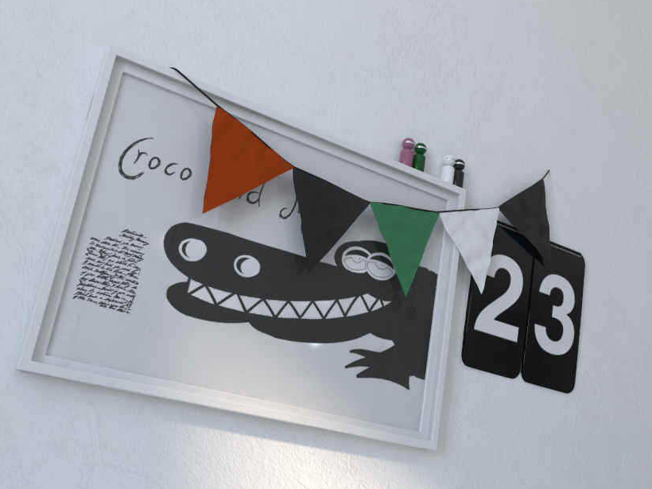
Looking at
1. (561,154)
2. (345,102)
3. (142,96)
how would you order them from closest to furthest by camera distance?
(142,96) < (345,102) < (561,154)

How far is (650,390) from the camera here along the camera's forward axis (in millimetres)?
1588

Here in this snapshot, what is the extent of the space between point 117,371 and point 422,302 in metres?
0.56

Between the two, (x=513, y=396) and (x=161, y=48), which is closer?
(x=161, y=48)

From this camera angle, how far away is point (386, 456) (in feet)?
3.97

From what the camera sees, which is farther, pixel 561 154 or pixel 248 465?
pixel 561 154

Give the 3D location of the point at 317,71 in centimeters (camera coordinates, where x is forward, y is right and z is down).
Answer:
(128, -2, -31)

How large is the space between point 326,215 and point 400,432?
393 mm

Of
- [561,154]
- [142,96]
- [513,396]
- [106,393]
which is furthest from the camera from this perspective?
[561,154]

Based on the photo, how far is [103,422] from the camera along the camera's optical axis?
98 cm

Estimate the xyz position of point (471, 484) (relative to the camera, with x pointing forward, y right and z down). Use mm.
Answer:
(1292, 267, 440)

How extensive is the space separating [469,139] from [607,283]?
18.5 inches

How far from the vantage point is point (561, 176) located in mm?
1559

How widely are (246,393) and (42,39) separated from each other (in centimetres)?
61

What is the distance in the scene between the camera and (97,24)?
1081 mm

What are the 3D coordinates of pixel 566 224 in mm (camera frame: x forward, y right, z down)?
(1541, 523, -43)

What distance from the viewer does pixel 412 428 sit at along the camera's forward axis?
122 cm

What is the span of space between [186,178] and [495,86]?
748mm

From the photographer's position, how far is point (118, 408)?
999 mm

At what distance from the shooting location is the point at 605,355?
153cm

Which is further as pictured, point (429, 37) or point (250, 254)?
point (429, 37)

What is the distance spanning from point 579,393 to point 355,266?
0.60 m

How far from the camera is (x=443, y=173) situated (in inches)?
53.6
